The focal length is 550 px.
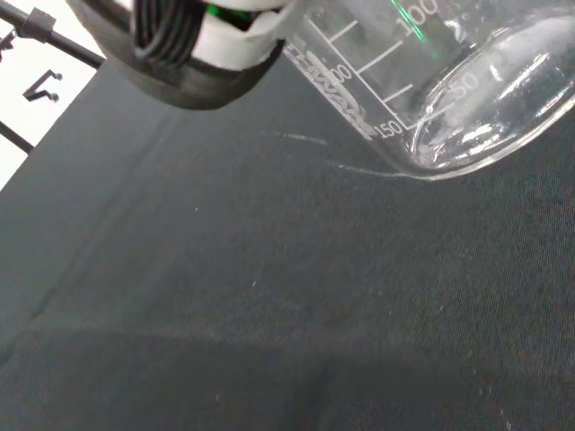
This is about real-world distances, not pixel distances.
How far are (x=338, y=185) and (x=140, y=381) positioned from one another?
0.141 m

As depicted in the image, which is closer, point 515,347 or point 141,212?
point 515,347

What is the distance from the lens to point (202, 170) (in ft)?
1.249

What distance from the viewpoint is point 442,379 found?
0.191 meters

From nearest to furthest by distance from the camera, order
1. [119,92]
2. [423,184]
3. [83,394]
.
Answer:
[423,184]
[83,394]
[119,92]

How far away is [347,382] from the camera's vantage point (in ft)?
0.690

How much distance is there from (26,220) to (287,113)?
0.278 metres

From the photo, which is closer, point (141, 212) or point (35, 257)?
point (141, 212)

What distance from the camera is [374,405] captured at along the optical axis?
7.80 inches

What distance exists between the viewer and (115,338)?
310 millimetres

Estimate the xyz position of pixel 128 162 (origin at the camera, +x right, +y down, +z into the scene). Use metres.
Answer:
(-0.133, -0.044, 0.456)

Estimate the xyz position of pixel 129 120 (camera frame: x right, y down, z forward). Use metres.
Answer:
(-0.150, -0.090, 0.517)

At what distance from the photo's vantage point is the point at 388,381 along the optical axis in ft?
0.661

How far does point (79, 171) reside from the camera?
50.6 cm

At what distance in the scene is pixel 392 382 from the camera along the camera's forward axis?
200 mm

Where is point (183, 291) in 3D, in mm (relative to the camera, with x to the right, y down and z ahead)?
(-59, 42, 303)

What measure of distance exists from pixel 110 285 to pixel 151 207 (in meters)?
0.064

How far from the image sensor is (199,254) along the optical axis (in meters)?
0.318

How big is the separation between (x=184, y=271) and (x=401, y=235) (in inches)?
5.23

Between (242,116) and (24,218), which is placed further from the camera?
(24,218)

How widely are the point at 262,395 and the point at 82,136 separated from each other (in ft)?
1.371

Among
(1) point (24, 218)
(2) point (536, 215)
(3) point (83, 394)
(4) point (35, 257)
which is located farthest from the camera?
(1) point (24, 218)

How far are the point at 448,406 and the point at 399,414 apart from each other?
0.057 ft
